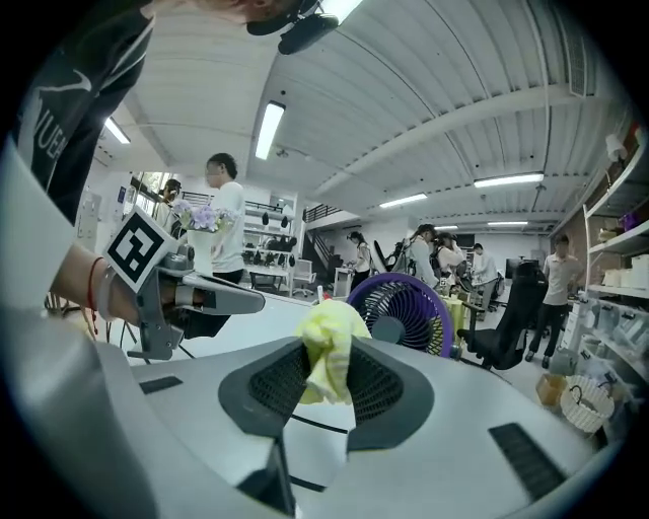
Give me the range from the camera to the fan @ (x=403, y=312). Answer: 0.175 m
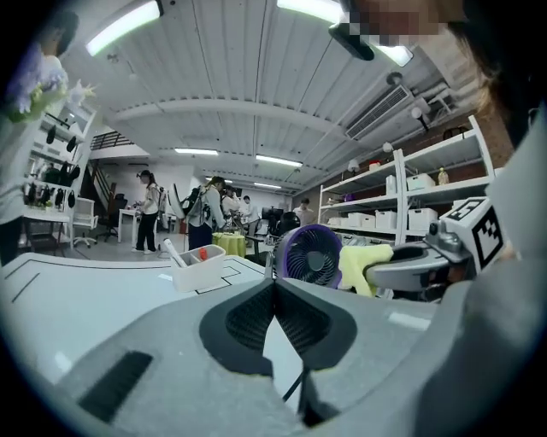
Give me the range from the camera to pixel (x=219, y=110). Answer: 1.795 m
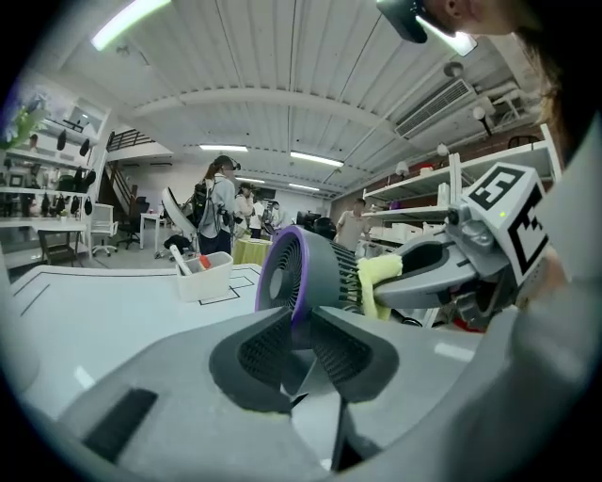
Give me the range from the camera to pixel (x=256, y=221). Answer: 3.518 m
